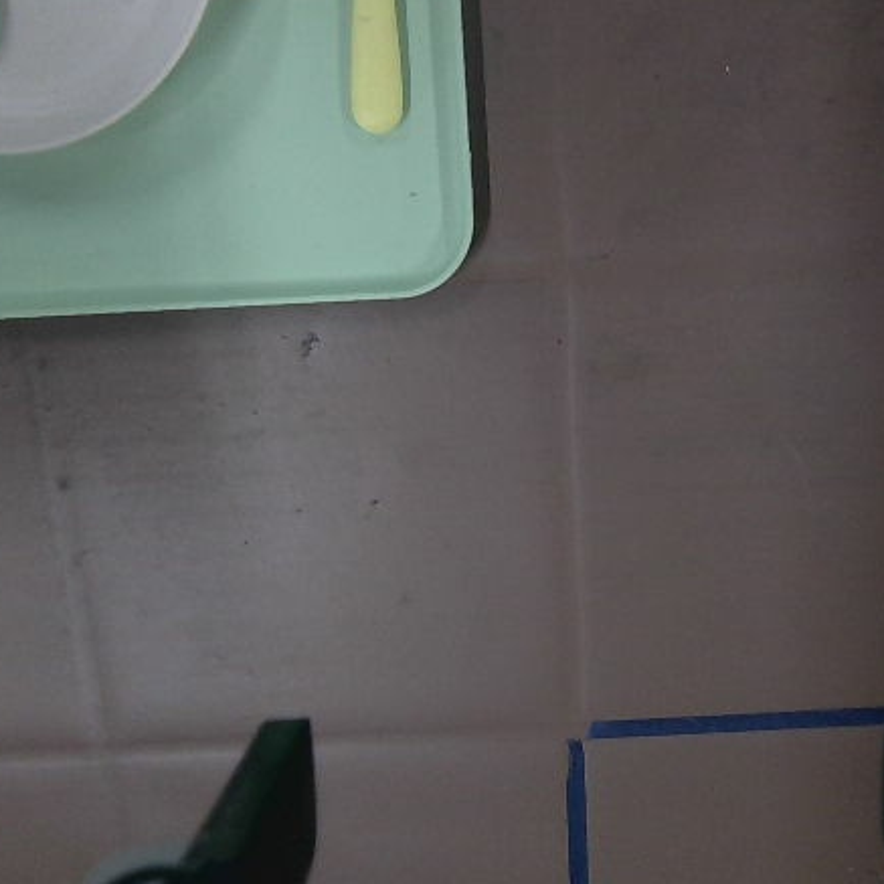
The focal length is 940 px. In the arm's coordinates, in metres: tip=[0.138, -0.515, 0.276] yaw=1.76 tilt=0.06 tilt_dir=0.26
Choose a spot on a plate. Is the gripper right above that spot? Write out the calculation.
Plate: pixel (73, 53)
Where the gripper would land: (551, 426)
Error right in the image ~ -0.200 m
Error up in the image ~ 0.171 m
Image right, in the arm's axes = (cos(yaw), sin(yaw)) = (cos(1.76), sin(1.76)) = (-0.188, 0.982)
Image up, in the arm's axes = (-sin(yaw), cos(yaw)) = (-0.982, -0.188)
Move = error right * image right + error up * image up = -0.200 * (-0.188, 0.982) + 0.171 * (-0.982, -0.188) = (-0.130, -0.229) m
Target = tip + move = (0.138, -0.515) + (-0.130, -0.229) = (0.008, -0.744) m
Length of the move = sqrt((-0.130)**2 + (-0.229)**2) = 0.263 m
Lined up (within 0.02 m)? 0.263 >= 0.02, so no
